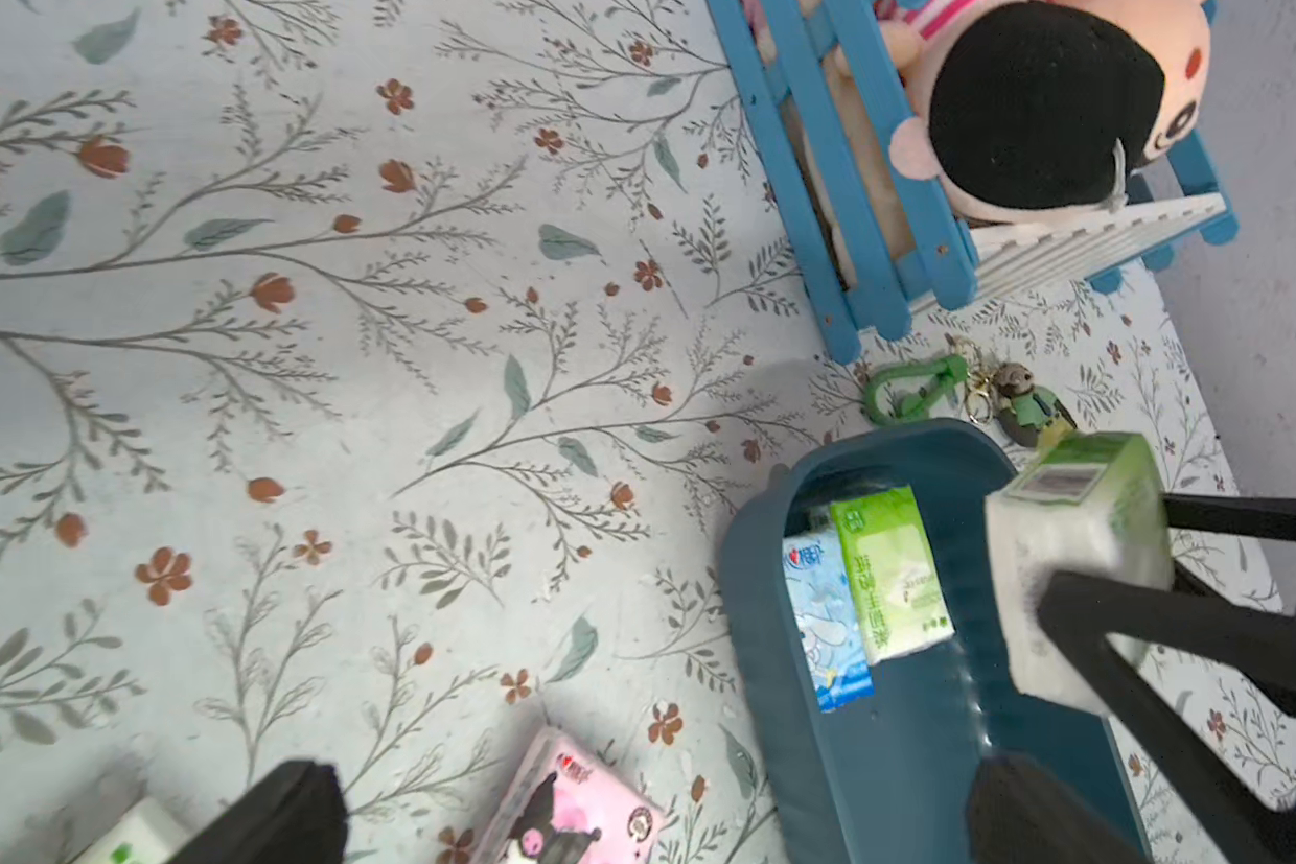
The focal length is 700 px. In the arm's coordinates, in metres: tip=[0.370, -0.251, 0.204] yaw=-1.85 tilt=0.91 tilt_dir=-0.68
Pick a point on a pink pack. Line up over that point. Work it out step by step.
Pink pack: pixel (559, 859)
Going straight down, the gripper lands at: (432, 713)
Error right in the picture ≈ 0.044 m
Error up in the picture ≈ -0.045 m
Picture right, in the arm's axes = (cos(yaw), sin(yaw)) = (cos(-1.85), sin(-1.85)) = (-0.276, -0.961)
Picture up, in the arm's axes = (-sin(yaw), cos(yaw)) = (0.961, -0.276)
Move = error right · picture right + error up · picture up = 0.044 · (-0.276, -0.961) + (-0.045) · (0.961, -0.276) = (-0.055, -0.030) m
Goal = tip + move = (0.370, -0.251) + (-0.055, -0.030) = (0.315, -0.281) m
Length of the move = √((-0.055)² + (-0.030)²) = 0.063 m
Lined up already (within 0.02 m)? 0.063 ≥ 0.02, so no
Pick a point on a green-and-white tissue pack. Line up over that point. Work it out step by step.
Green-and-white tissue pack: pixel (1074, 519)
Going straight down, the gripper lands at: (432, 713)
Error right in the picture ≈ 0.130 m
Error up in the picture ≈ 0.050 m
Picture right, in the arm's axes = (cos(yaw), sin(yaw)) = (cos(-1.85), sin(-1.85)) = (-0.276, -0.961)
Picture up, in the arm's axes = (-sin(yaw), cos(yaw)) = (0.961, -0.276)
Move = error right · picture right + error up · picture up = 0.130 · (-0.276, -0.961) + 0.050 · (0.961, -0.276) = (0.012, -0.139) m
Goal = tip + move = (0.370, -0.251) + (0.012, -0.139) = (0.382, -0.390) m
Length of the move = √(0.012² + (-0.139)²) = 0.140 m
Lined up already (within 0.02 m)? 0.140 ≥ 0.02, so no
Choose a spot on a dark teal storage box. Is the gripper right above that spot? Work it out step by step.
Dark teal storage box: pixel (873, 767)
Going straight down, the gripper lands at: (432, 713)
Error right in the picture ≈ 0.210 m
Error up in the picture ≈ -0.028 m
Picture right, in the arm's axes = (cos(yaw), sin(yaw)) = (cos(-1.85), sin(-1.85)) = (-0.276, -0.961)
Picture up, in the arm's axes = (-sin(yaw), cos(yaw)) = (0.961, -0.276)
Move = error right · picture right + error up · picture up = 0.210 · (-0.276, -0.961) + (-0.028) · (0.961, -0.276) = (-0.085, -0.194) m
Goal = tip + move = (0.370, -0.251) + (-0.085, -0.194) = (0.285, -0.445) m
Length of the move = √((-0.085)² + (-0.194)²) = 0.212 m
Lined up (within 0.02 m)? 0.212 ≥ 0.02, so no
